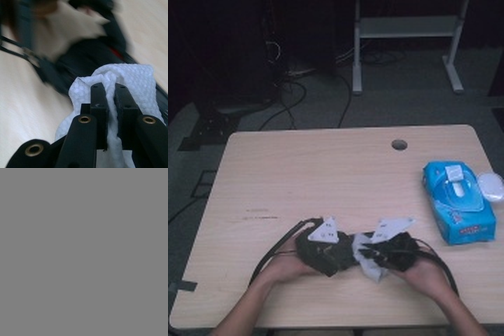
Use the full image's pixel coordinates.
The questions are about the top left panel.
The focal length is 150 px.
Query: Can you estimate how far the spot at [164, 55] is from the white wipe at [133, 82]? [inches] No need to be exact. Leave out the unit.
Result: 5
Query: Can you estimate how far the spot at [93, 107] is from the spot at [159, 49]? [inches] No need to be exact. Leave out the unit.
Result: 6
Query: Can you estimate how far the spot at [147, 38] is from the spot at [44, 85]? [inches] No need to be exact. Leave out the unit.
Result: 6
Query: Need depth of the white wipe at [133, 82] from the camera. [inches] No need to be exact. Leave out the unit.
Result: 4
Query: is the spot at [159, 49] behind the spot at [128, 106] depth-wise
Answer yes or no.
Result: Yes.
